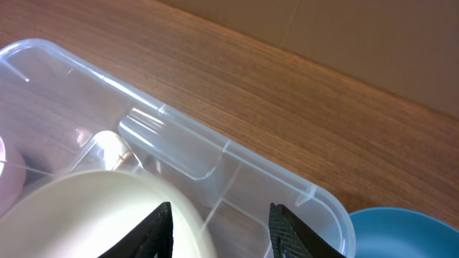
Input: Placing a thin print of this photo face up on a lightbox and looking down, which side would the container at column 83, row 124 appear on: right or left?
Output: left
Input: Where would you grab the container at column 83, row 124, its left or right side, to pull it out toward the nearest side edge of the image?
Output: left
